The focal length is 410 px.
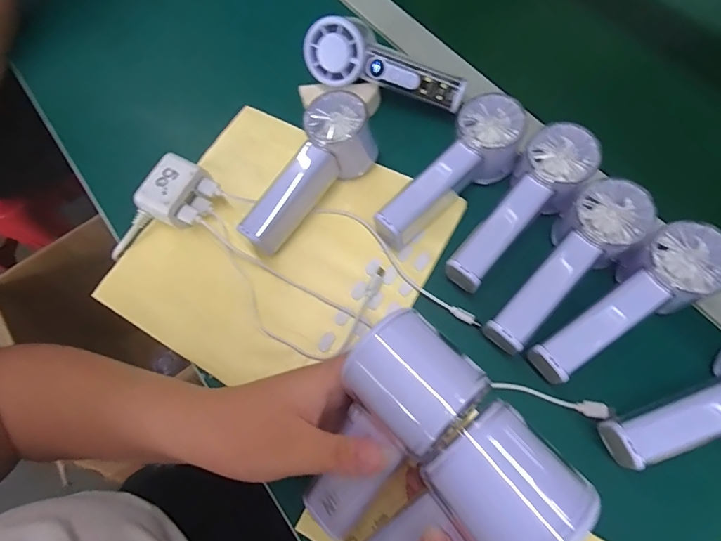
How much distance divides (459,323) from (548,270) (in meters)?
0.080

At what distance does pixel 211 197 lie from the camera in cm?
38.6

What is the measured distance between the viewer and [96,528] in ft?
0.794

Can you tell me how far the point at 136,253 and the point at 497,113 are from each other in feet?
1.132

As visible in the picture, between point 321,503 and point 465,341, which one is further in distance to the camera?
point 465,341

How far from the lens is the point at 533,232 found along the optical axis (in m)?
0.364

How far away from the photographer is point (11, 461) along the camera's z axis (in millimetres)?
294

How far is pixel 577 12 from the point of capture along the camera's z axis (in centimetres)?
51.1

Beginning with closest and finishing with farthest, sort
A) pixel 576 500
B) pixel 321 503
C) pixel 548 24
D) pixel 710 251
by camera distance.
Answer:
1. pixel 576 500
2. pixel 321 503
3. pixel 710 251
4. pixel 548 24

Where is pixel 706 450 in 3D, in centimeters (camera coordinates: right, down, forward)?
(24.3, 12.7, 29.2)

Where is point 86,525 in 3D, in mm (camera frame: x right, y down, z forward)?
(-159, 148, 240)

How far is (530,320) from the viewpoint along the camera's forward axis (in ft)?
1.006

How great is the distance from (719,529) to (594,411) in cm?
10.4

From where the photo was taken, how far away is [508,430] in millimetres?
186

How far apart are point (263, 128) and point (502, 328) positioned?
30.3 cm

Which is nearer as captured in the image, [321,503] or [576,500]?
[576,500]

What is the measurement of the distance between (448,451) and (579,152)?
0.263 m

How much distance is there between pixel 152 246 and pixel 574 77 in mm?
579

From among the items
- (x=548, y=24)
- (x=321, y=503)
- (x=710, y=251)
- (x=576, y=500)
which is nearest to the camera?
(x=576, y=500)

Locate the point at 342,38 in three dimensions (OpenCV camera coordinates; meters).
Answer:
(-0.016, -0.211, 0.377)

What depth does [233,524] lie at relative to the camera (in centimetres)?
44.2

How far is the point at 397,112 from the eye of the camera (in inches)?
17.03

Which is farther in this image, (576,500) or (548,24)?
(548,24)
